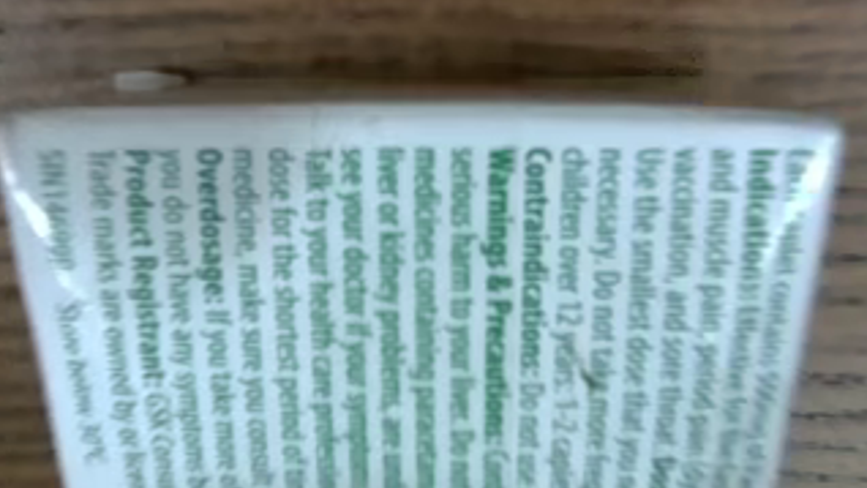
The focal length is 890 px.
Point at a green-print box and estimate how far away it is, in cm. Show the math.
Position in the image: (429, 393)
Edges: (58, 463), (781, 463)
Size in pixels = 781 - 58 = 723 px
Real size: about 5.0 cm
Depth = focal length * real size / size in pixels = 890 * 5.0 / 723 = 6.2 cm
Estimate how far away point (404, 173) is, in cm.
5.3
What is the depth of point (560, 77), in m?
0.08
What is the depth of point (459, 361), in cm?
5.7
